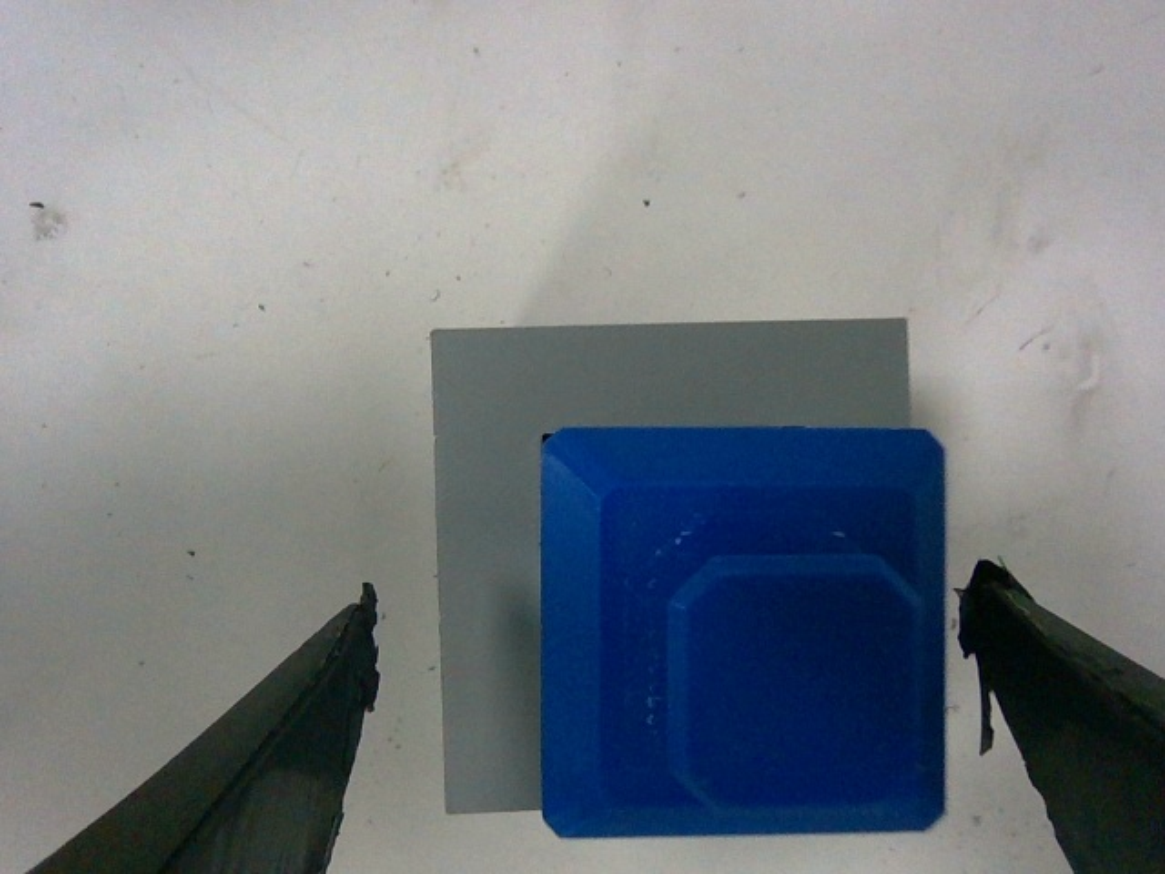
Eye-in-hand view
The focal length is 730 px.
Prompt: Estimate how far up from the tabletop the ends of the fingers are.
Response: around 11.1 cm

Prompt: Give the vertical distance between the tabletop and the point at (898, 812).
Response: around 13.9 cm

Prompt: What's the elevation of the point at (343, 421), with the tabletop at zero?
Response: around 0.0 cm

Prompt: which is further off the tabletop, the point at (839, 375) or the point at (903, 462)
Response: the point at (903, 462)

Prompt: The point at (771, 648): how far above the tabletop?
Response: around 14.1 cm

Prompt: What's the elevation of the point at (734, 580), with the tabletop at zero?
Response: around 14.0 cm

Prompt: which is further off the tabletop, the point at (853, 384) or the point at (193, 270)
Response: the point at (853, 384)

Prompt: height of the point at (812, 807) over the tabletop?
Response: around 13.9 cm

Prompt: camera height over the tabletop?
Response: around 21.1 cm

